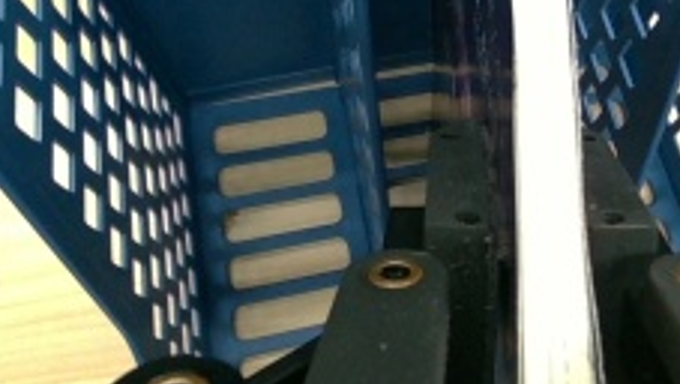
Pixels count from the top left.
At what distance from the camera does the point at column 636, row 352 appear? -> The picture puts the point at column 636, row 352 at a depth of 73 mm.
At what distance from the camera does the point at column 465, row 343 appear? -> The picture puts the point at column 465, row 343 at a depth of 81 mm.
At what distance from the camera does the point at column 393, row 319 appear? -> The picture puts the point at column 393, row 319 at a depth of 67 mm.
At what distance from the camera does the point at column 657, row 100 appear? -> The picture puts the point at column 657, row 100 at a depth of 173 mm.
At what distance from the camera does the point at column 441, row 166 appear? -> The picture puts the point at column 441, row 166 at a depth of 94 mm.
